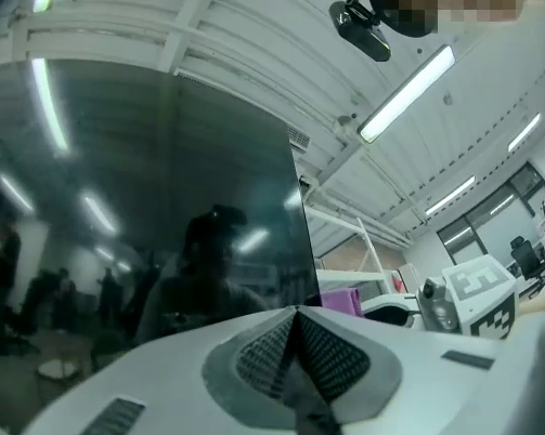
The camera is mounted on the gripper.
Which one is closer to the lens, the spot at pixel (x=432, y=173) or the spot at pixel (x=290, y=119), in this image?
A: the spot at pixel (x=290, y=119) B: the spot at pixel (x=432, y=173)
A
Find the depth of the spot at pixel (x=355, y=105).
A: 1.33 m B: 2.77 m C: 5.78 m D: 12.06 m
A
The spot at pixel (x=286, y=161) — depth?
A: 1.33 m B: 0.64 m C: 0.31 m
C
Which would the camera see as farther away: the spot at pixel (x=303, y=102) or the spot at pixel (x=285, y=174)?
A: the spot at pixel (x=285, y=174) B: the spot at pixel (x=303, y=102)
B
